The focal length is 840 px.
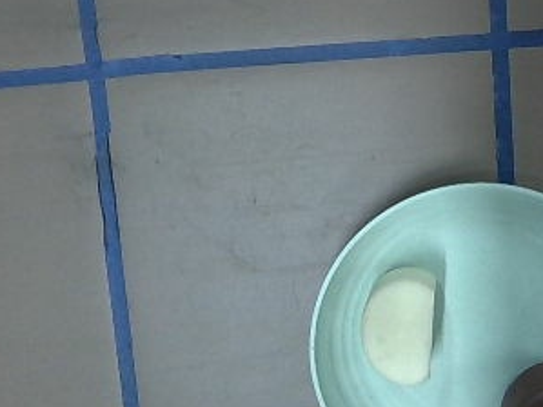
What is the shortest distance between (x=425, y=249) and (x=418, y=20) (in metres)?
0.14

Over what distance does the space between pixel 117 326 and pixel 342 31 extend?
0.23 meters

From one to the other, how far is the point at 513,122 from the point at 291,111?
0.13 metres

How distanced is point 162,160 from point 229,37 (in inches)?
3.37

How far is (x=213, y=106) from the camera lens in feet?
1.68

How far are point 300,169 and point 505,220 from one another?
127mm

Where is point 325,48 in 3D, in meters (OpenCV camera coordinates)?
(0.032, -0.091, 0.491)

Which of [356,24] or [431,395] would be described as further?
[431,395]

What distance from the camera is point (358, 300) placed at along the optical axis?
0.51 metres

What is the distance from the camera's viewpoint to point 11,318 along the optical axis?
560 millimetres

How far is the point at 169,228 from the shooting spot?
531 mm

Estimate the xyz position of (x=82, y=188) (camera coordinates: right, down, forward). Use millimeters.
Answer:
(-114, -10, 535)

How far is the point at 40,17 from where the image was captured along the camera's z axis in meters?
0.52

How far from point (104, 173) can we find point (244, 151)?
0.284ft

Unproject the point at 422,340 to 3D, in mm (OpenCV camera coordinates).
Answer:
(85, 78, 475)

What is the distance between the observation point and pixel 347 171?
505 mm

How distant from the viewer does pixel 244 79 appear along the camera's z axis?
50.4 centimetres

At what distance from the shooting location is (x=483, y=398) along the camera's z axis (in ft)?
1.69

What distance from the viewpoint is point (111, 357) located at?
1.818ft

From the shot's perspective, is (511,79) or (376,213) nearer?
(511,79)
